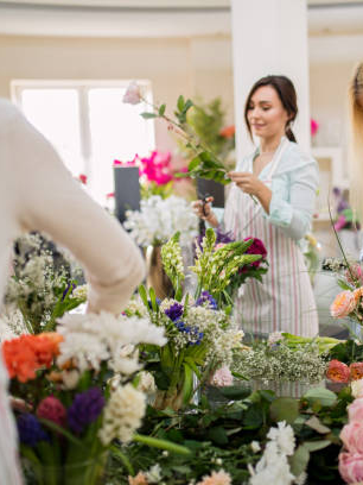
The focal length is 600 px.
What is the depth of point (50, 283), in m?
1.323
